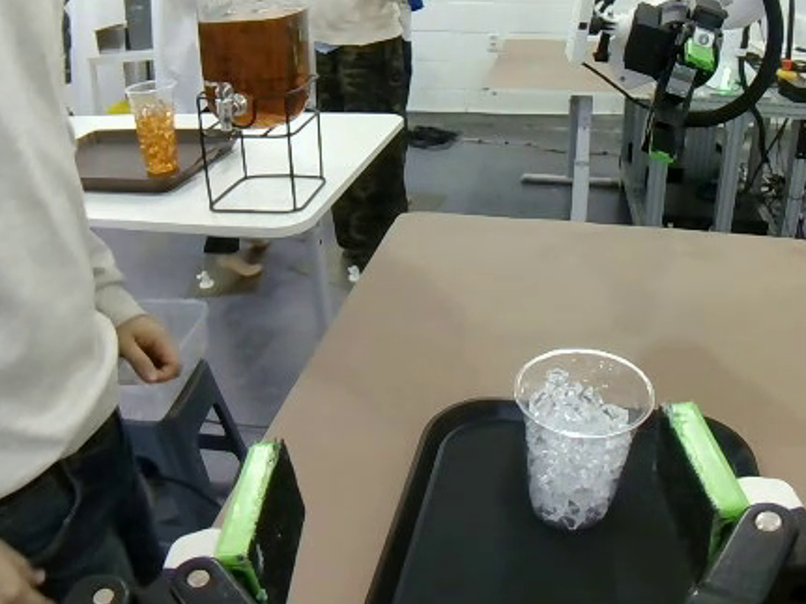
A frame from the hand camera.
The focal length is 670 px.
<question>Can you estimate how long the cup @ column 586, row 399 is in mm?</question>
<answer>Approx. 120 mm</answer>
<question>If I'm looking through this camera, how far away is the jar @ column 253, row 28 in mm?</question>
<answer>Approx. 801 mm</answer>
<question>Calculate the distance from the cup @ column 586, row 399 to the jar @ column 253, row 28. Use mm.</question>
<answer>Approx. 639 mm</answer>
